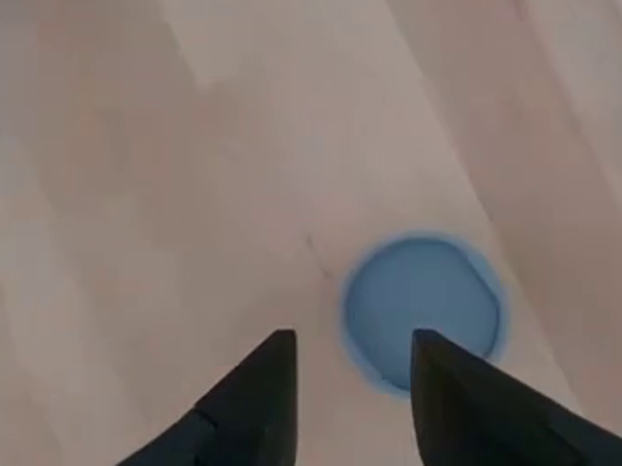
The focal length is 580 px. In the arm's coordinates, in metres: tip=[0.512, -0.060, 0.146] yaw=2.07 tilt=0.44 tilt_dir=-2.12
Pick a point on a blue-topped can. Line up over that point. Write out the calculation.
Blue-topped can: at (423, 309)
Spot straight below the gripper: (394, 306)
Gap right in the image ~ 0.012 m
Gap up in the image ~ -0.001 m
Image right, in the arm's axes = (cos(yaw), sin(yaw)) = (cos(2.07), sin(2.07)) = (-0.479, 0.878)
Image up, in the arm's axes = (-sin(yaw), cos(yaw)) = (-0.878, -0.479)
Move = gap right * image right + gap up * image up = 0.012 * (-0.479, 0.878) + (-0.001) * (-0.878, -0.479) = (-0.005, 0.011) m
Goal = tip + move = (0.512, -0.060) + (-0.005, 0.011) = (0.507, -0.049) m
Length of the move = sqrt((-0.005)**2 + 0.011**2) = 0.012 m
Already lined up (within 0.02 m)? 0.012 < 0.02, so yes
